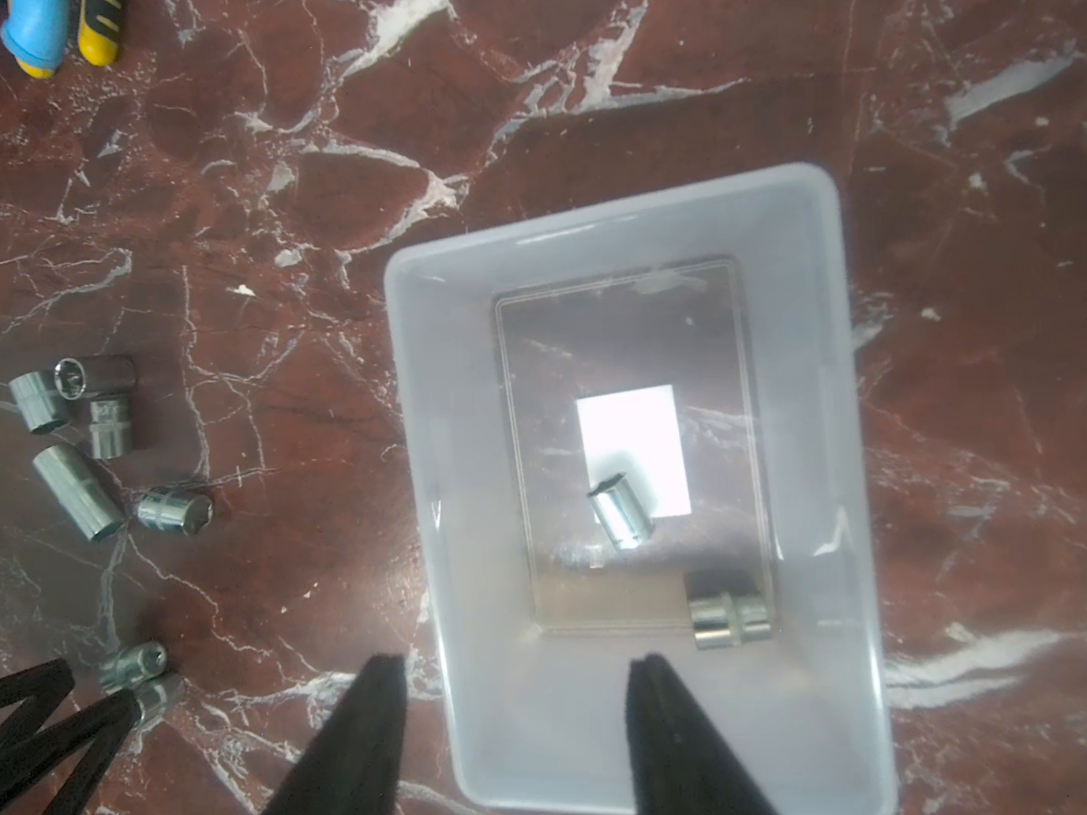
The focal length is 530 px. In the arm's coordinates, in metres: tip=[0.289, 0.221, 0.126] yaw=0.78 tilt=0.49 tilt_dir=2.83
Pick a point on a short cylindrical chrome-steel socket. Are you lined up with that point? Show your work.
Short cylindrical chrome-steel socket: at (60, 466)
Going straight down, the gripper lands at: (585, 510)
Offset right in the picture ≈ -0.251 m
Offset up in the picture ≈ 0.004 m
Picture right, in the arm's axes = (cos(yaw), sin(yaw)) = (cos(0.78), sin(0.78)) = (0.711, 0.703)
Picture up, in the arm's axes = (-sin(yaw), cos(yaw)) = (-0.703, 0.711)
Move = offset right * picture right + offset up * picture up = -0.251 * (0.711, 0.703) + 0.004 * (-0.703, 0.711) = (-0.181, -0.174) m
Target = tip + move = (0.289, 0.221) + (-0.181, -0.174) = (0.108, 0.047) m
Distance to move = sqrt((-0.181)^2 + (-0.174)^2) = 0.251 m
Lined up (within 0.02 m)? 0.251 >= 0.02, so no
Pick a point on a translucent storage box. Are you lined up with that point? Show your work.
Translucent storage box: at (628, 337)
Going straight down, the gripper lands at: (585, 510)
Offset right in the picture ≈ 0.015 m
Offset up in the picture ≈ 0.062 m
Picture right, in the arm's axes = (cos(yaw), sin(yaw)) = (cos(0.78), sin(0.78)) = (0.711, 0.703)
Picture up, in the arm's axes = (-sin(yaw), cos(yaw)) = (-0.703, 0.711)
Move = offset right * picture right + offset up * picture up = 0.015 * (0.711, 0.703) + 0.062 * (-0.703, 0.711) = (-0.033, 0.055) m
Target = tip + move = (0.289, 0.221) + (-0.033, 0.055) = (0.256, 0.276) m
Distance to move = sqrt((-0.033)^2 + 0.055^2) = 0.064 m
Lined up (within 0.02 m)? 0.064 >= 0.02, so no
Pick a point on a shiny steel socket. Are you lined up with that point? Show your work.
Shiny steel socket: at (44, 410)
Going straight down, the gripper lands at: (585, 510)
Offset right in the picture ≈ -0.258 m
Offset up in the picture ≈ 0.028 m
Picture right, in the arm's axes = (cos(yaw), sin(yaw)) = (cos(0.78), sin(0.78)) = (0.711, 0.703)
Picture up, in the arm's axes = (-sin(yaw), cos(yaw)) = (-0.703, 0.711)
Move = offset right * picture right + offset up * picture up = -0.258 * (0.711, 0.703) + 0.028 * (-0.703, 0.711) = (-0.203, -0.161) m
Target = tip + move = (0.289, 0.221) + (-0.203, -0.161) = (0.086, 0.060) m
Distance to move = sqrt((-0.203)^2 + (-0.161)^2) = 0.259 m
Lined up (within 0.02 m)? 0.259 >= 0.02, so no
